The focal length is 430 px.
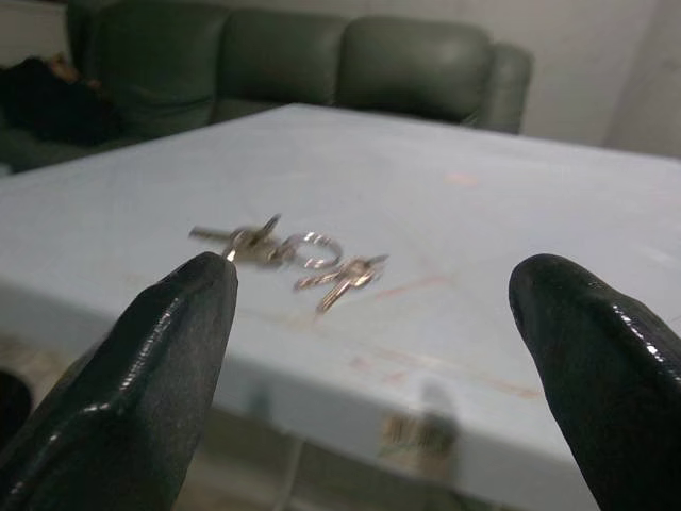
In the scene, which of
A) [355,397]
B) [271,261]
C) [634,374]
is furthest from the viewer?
[271,261]

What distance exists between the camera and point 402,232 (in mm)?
358

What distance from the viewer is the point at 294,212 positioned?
0.369 meters

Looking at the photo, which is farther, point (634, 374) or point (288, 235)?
point (288, 235)

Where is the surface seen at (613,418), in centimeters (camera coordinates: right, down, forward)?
(4.3, 2.6, 6.8)

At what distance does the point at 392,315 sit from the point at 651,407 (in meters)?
0.189

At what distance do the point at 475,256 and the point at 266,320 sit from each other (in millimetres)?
180

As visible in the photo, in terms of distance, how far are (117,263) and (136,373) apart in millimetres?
233

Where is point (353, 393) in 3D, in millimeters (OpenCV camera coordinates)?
(5, 62, 193)

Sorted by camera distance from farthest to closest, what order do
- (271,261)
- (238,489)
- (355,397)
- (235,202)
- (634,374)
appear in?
1. (238,489)
2. (235,202)
3. (271,261)
4. (355,397)
5. (634,374)

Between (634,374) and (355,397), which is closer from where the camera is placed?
(634,374)

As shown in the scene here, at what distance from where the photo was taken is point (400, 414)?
0.613 feet

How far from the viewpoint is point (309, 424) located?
0.663 feet

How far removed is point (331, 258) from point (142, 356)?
0.786ft

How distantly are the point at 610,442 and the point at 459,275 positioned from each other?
0.776 ft

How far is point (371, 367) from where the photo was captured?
0.210 m

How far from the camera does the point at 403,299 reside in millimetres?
265

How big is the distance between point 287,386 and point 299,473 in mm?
786

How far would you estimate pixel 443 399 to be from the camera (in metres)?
0.195

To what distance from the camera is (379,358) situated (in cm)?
21.6

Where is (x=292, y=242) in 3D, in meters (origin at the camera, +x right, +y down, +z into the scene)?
(-0.036, -0.010, 0.314)

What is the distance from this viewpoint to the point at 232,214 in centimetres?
34.8
